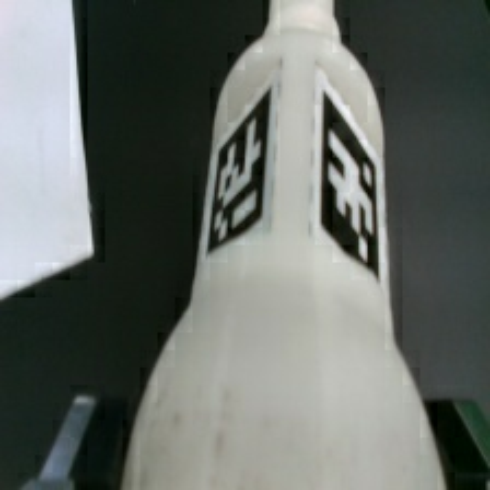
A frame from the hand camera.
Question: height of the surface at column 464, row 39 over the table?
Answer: approx. 0.0 inches

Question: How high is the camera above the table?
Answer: approx. 6.8 inches

